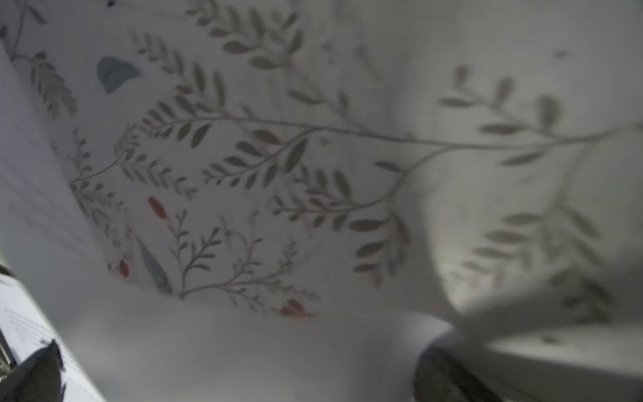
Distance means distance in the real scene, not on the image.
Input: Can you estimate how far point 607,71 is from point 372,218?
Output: Roughly 5 centimetres in a straight line.
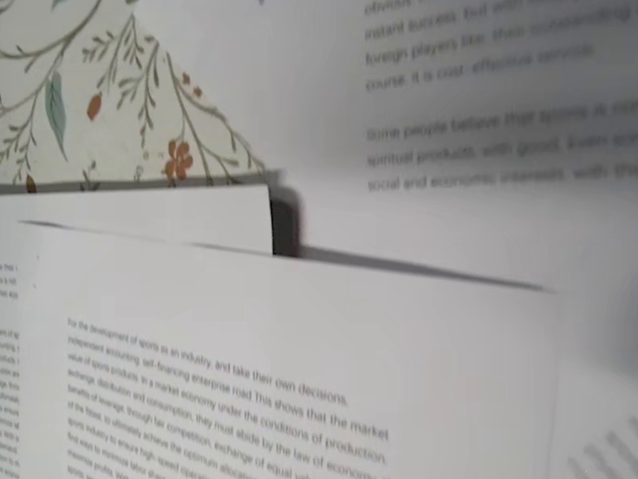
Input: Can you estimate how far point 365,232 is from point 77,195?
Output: Roughly 12 centimetres in a straight line.
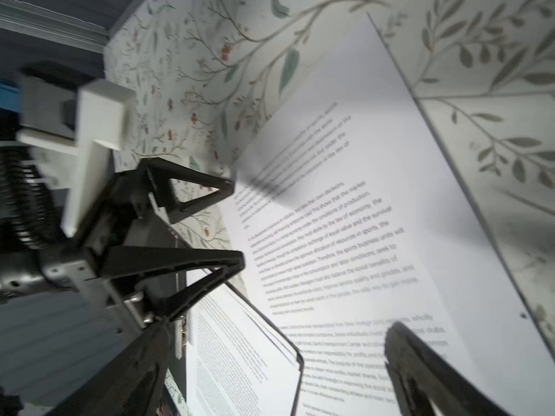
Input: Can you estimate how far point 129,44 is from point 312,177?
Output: Roughly 47 centimetres in a straight line.
